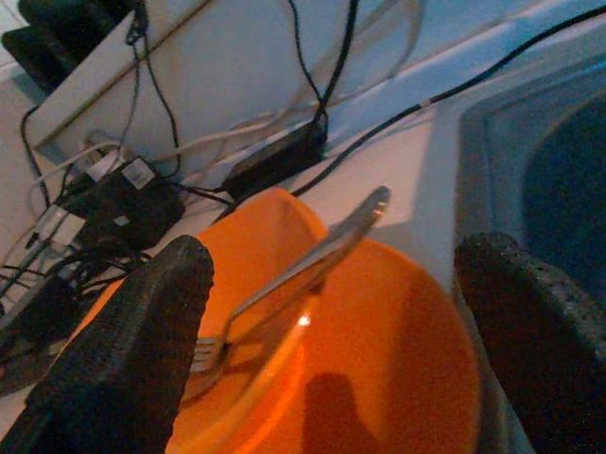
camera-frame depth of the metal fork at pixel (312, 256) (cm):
14.7
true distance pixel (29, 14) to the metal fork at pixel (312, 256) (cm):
60.8
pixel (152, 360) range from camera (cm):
6.9
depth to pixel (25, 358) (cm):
36.8
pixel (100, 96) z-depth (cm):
52.8
